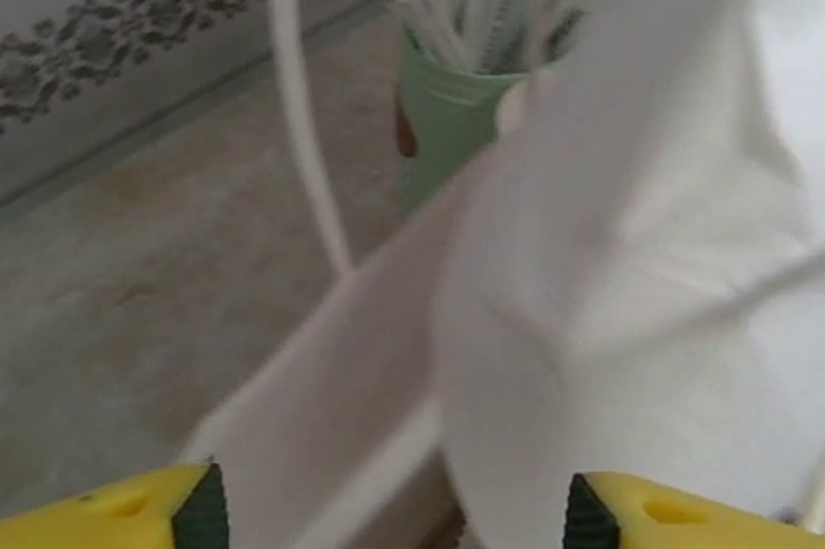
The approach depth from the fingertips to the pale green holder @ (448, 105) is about 350 mm.
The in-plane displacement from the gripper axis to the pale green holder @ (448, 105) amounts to 28 mm to the right and 66 mm down.
